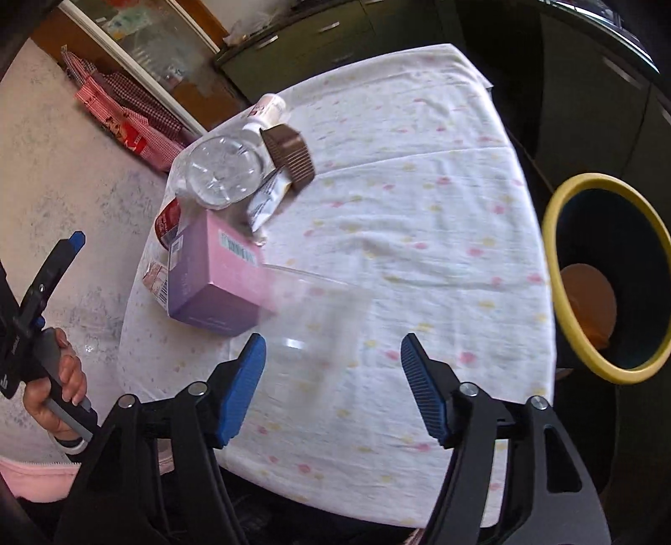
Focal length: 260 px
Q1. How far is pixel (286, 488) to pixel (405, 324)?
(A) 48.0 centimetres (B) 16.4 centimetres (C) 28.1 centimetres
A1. (B) 16.4 centimetres

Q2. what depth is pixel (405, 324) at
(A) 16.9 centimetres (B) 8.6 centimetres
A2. (A) 16.9 centimetres

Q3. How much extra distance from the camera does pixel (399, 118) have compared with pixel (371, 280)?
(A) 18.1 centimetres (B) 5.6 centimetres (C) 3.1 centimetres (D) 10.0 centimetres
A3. (B) 5.6 centimetres

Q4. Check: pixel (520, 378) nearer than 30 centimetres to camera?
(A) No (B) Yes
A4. (B) Yes

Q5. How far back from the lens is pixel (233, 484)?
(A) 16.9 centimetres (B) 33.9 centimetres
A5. (A) 16.9 centimetres

